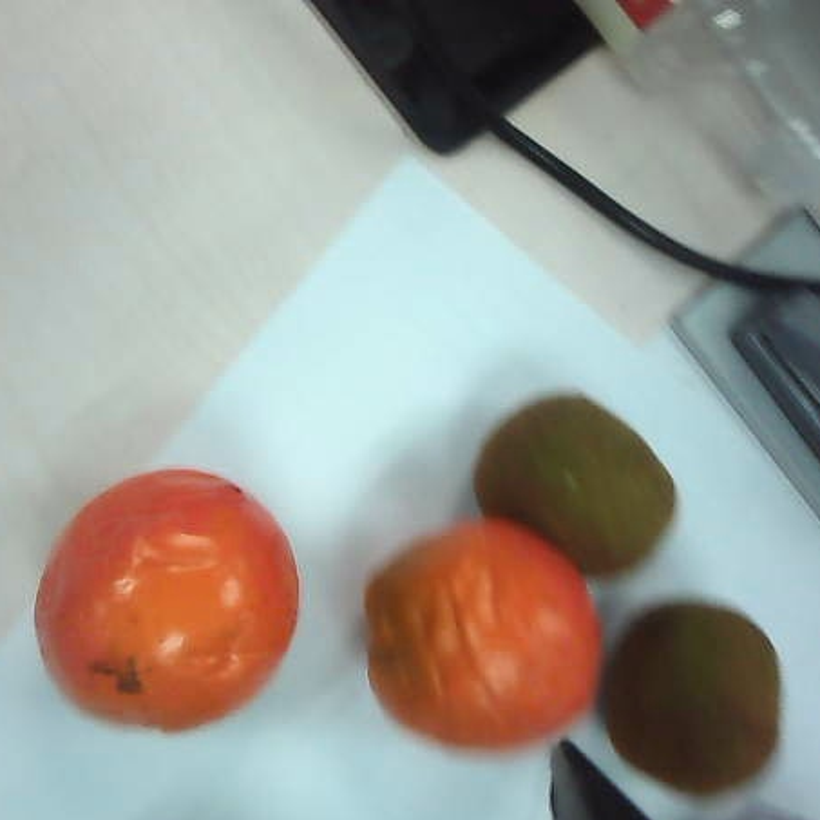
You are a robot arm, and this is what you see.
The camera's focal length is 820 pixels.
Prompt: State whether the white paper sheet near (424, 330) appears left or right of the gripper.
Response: right

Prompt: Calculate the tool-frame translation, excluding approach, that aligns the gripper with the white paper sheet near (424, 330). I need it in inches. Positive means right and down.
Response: 2.0, 2.1

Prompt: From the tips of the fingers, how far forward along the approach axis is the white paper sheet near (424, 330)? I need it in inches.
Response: 9.2

